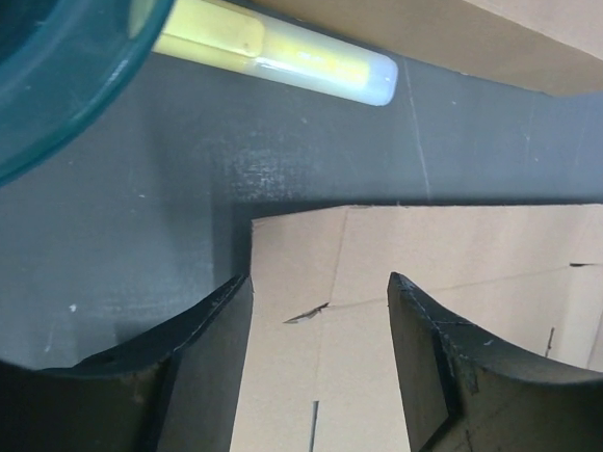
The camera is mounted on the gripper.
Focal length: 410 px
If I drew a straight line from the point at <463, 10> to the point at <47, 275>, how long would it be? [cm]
approximately 18.6cm
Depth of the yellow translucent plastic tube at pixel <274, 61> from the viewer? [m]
approximately 0.164m
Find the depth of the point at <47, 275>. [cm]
approximately 15.6cm
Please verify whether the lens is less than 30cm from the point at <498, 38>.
yes
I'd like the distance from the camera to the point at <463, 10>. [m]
approximately 0.149m
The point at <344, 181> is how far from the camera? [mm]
approximately 211mm
